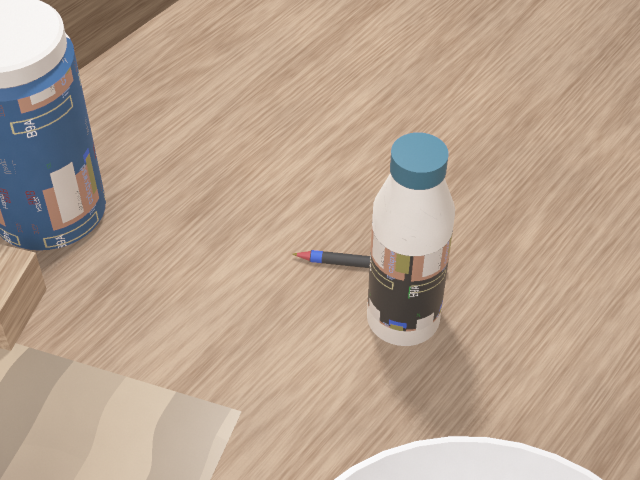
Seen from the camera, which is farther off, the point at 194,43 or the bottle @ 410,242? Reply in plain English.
Looks like the point at 194,43.

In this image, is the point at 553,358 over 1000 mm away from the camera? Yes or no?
No.

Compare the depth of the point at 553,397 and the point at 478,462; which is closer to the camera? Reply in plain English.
The point at 478,462 is closest.

